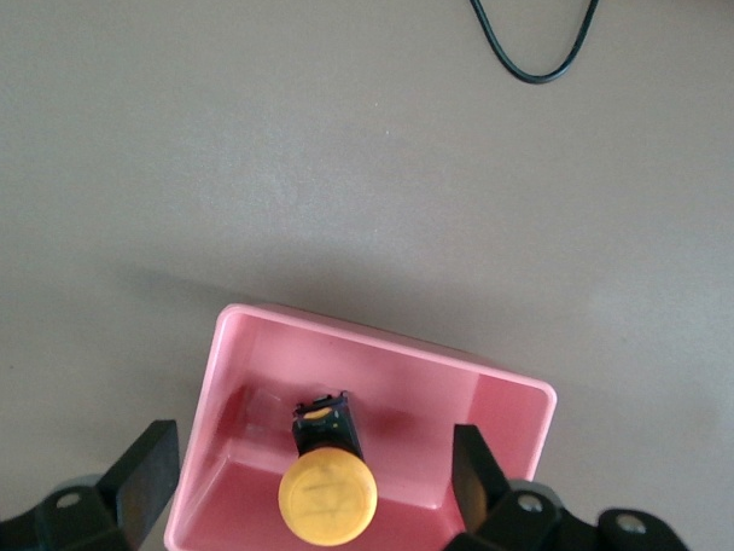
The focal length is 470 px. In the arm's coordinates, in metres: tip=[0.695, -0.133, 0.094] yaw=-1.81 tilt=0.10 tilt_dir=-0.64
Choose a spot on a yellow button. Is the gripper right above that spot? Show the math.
Yellow button: at (327, 492)
Spot straight below the gripper: (322, 369)
Offset right in the picture ~ 0.002 m
Offset up in the picture ~ -0.029 m
Picture right, in the arm's axes = (cos(yaw), sin(yaw)) = (cos(-1.81), sin(-1.81)) = (-0.237, -0.972)
Picture up, in the arm's axes = (-sin(yaw), cos(yaw)) = (0.972, -0.237)
Move = offset right * picture right + offset up * picture up = 0.002 * (-0.237, -0.972) + (-0.029) * (0.972, -0.237) = (-0.029, 0.005) m
New position = tip + move = (0.695, -0.133) + (-0.029, 0.005) = (0.666, -0.128) m
Length of the move = sqrt((-0.029)**2 + 0.005**2) = 0.029 m
Lined up (within 0.02 m)? 0.029 >= 0.02, so no
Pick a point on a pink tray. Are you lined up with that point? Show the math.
Pink tray: at (277, 357)
Spot straight below the gripper: (322, 369)
Offset right in the picture ~ -0.024 m
Offset up in the picture ~ 0.007 m
Picture right, in the arm's axes = (cos(yaw), sin(yaw)) = (cos(-1.81), sin(-1.81)) = (-0.237, -0.972)
Picture up, in the arm's axes = (-sin(yaw), cos(yaw)) = (0.972, -0.237)
Move = offset right * picture right + offset up * picture up = -0.024 * (-0.237, -0.972) + 0.007 * (0.972, -0.237) = (0.012, 0.022) m
New position = tip + move = (0.695, -0.133) + (0.012, 0.022) = (0.707, -0.111) m
Length of the move = sqrt(0.012**2 + 0.022**2) = 0.025 m
Lined up (within 0.02 m)? 0.025 >= 0.02, so no
